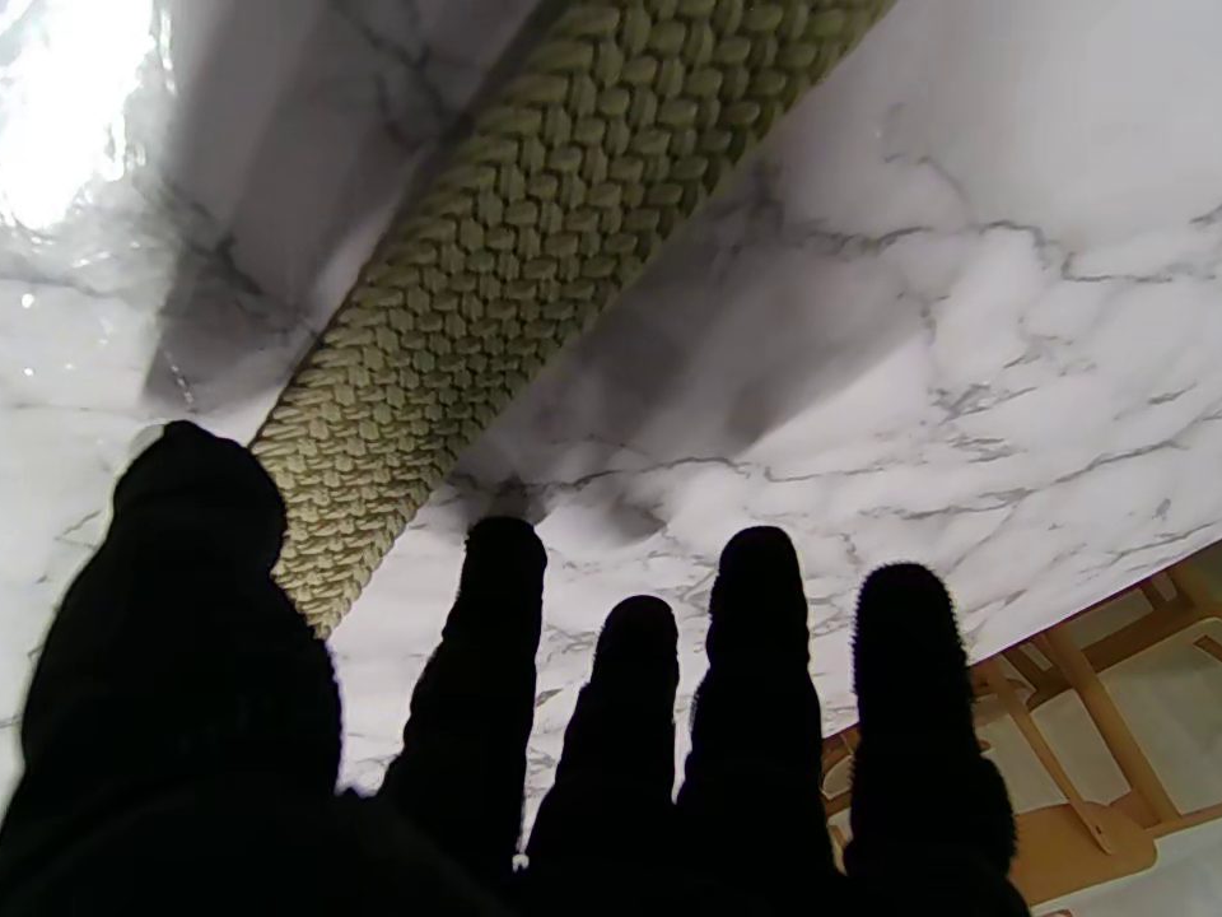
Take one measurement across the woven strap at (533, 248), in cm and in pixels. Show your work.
Physical size ≈ 2.9 cm
Opposite edges: (446, 169), (601, 309)
Size in pixels = sqrt((601 - 446)^2 + (309 - 169)^2) = 209 px
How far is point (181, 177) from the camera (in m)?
0.09
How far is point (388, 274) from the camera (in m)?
0.10
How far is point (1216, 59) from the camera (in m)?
0.12
